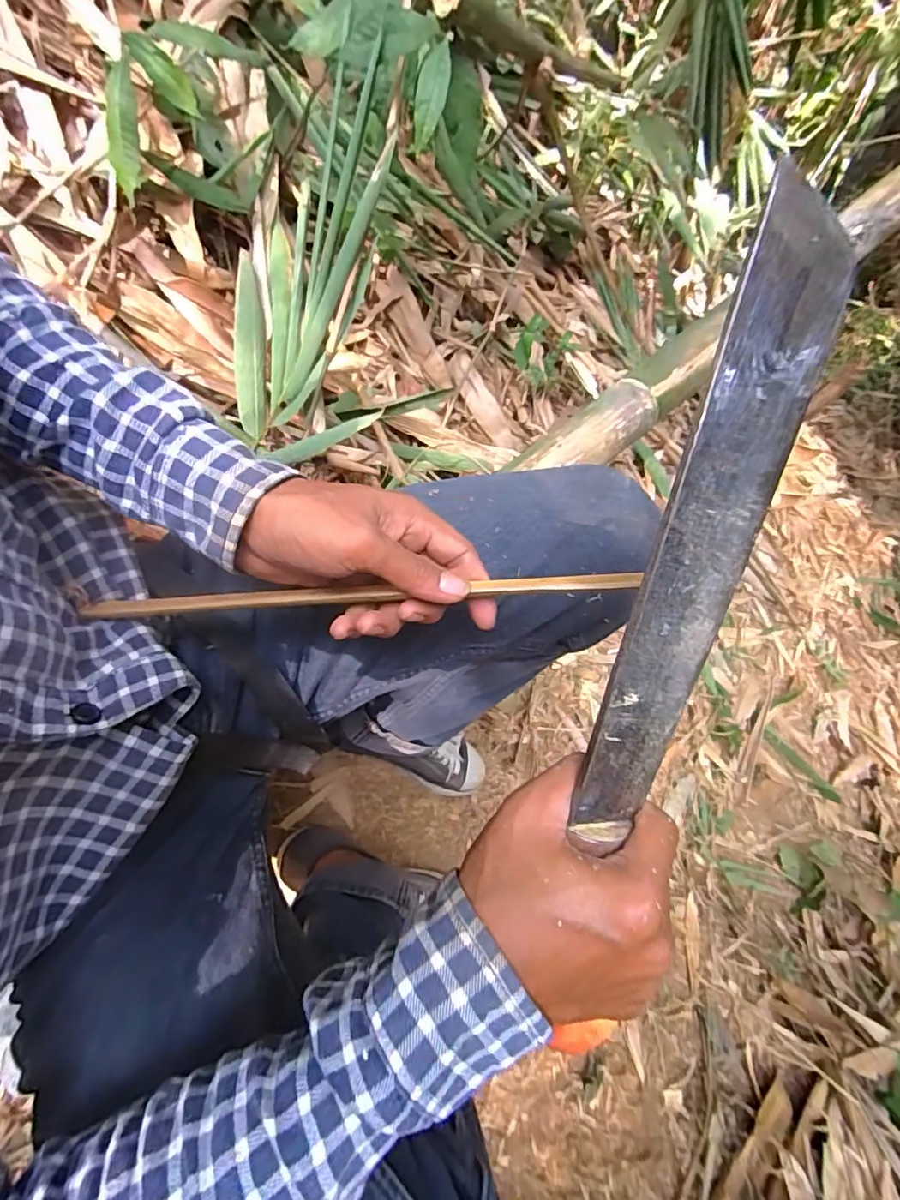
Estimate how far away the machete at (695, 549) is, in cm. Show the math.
Endpoints: (822, 199), (606, 849)
True size ≈ 28.7 cm
Size in pixels = √((822 − 606)² + (849 − 199)²) = 685 px
Focal length ≈ 550 px
Distance from the camera = focal length × true size ÷ size in pixels = 550 × 28.7 ÷ 685 = 23.0 cm
